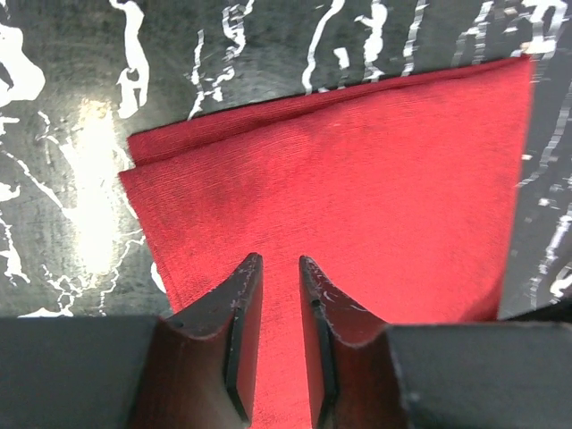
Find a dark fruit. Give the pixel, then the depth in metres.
I'd need a view that shows the dark fruit, and this one doesn't.
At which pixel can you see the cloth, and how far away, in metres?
<357, 179>, 0.22 m
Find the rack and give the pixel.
I don't see the rack anywhere in the frame.
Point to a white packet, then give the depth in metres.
I can't spot any white packet.
